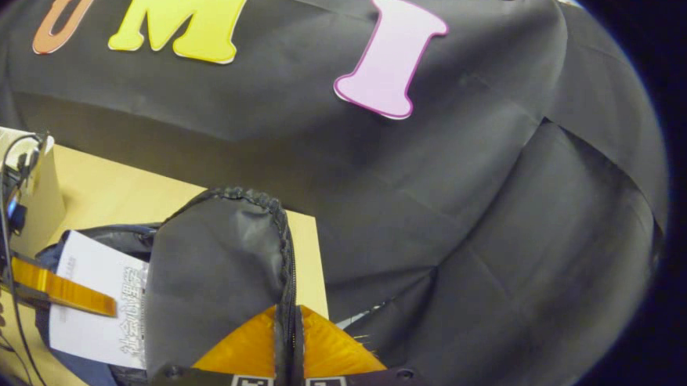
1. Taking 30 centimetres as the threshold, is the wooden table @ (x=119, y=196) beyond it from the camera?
yep
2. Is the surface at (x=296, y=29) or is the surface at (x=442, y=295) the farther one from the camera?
the surface at (x=442, y=295)
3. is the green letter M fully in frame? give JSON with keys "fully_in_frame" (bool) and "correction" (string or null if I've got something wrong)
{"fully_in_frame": false, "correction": "The M is yellow, not green, and its top is cut off."}
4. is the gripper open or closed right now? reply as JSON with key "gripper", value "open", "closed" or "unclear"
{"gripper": "open"}
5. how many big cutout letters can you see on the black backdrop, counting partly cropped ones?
three letters
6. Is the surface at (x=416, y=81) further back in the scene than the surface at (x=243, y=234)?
yep
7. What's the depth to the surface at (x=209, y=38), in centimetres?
39.7 centimetres
